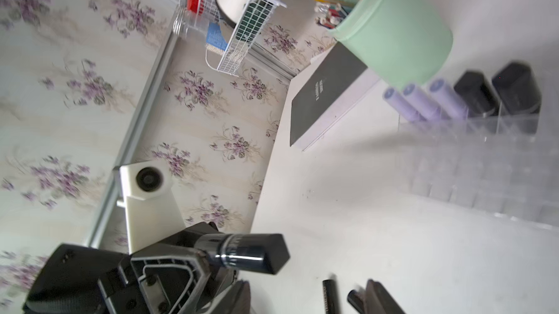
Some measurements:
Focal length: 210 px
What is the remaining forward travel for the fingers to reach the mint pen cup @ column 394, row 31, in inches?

9.8 in

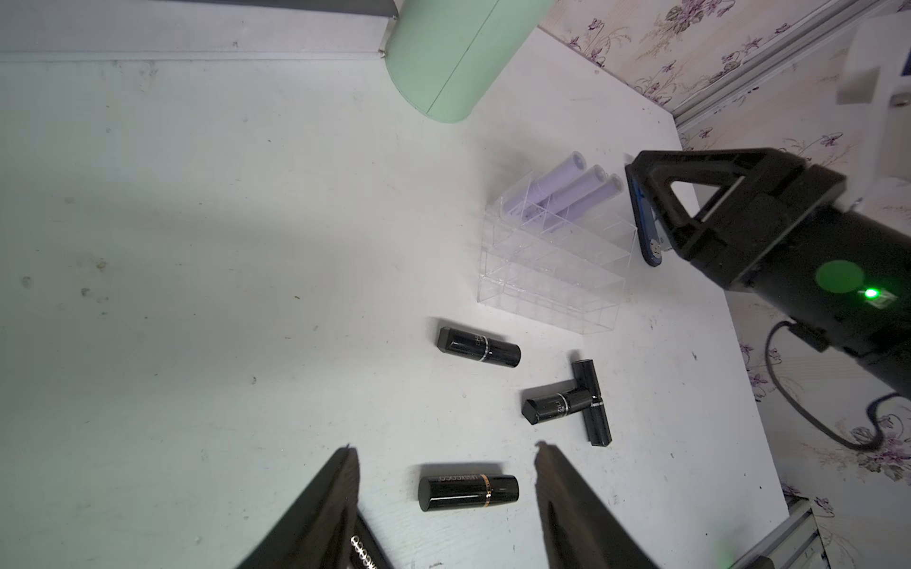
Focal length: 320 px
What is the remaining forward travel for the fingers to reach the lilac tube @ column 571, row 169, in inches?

7.6 in

